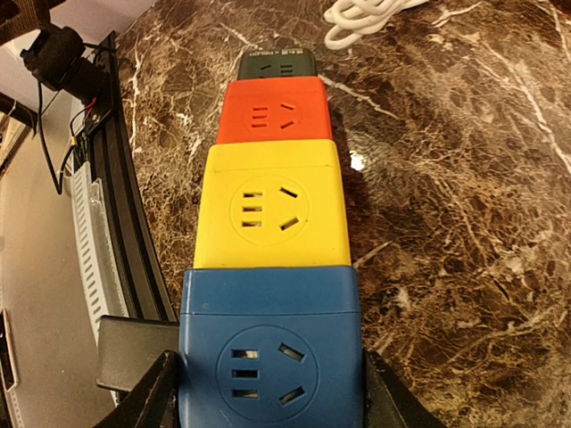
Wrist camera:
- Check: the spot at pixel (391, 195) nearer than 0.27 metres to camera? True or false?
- true
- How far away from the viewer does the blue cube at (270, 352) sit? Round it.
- 0.08 metres
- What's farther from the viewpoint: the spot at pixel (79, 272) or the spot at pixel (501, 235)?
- the spot at pixel (79, 272)
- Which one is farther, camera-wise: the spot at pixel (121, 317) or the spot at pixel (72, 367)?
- the spot at pixel (72, 367)
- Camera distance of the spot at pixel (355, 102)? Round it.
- 0.23 metres
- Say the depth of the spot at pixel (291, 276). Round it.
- 0.10 metres
